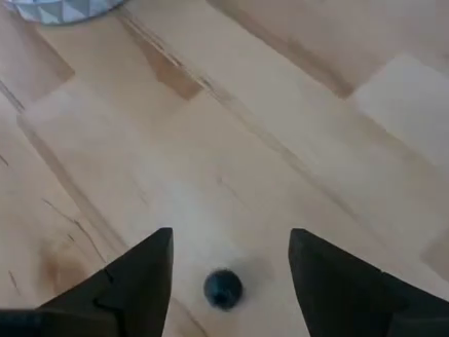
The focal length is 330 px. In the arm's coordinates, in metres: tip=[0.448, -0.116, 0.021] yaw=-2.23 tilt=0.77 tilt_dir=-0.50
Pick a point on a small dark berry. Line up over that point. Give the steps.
Small dark berry: pixel (222, 290)
Where the gripper would land: (243, 259)
Gap right in the image ≈ -0.008 m
Gap up in the image ≈ -0.013 m
Image right, in the arm's axes = (cos(yaw), sin(yaw)) = (cos(-2.23), sin(-2.23)) = (-0.612, -0.790)
Image up, in the arm's axes = (-sin(yaw), cos(yaw)) = (0.790, -0.612)
Move = gap right × image right + gap up × image up = -0.008 × (-0.612, -0.790) + (-0.013) × (0.790, -0.612) = (-0.005, 0.014) m
Goal = tip + move = (0.448, -0.116) + (-0.005, 0.014) = (0.443, -0.102) m
Length of the move = √((-0.005)² + 0.014²) = 0.015 m
Lined up already (within 0.02 m)? 0.015 < 0.02, so yes
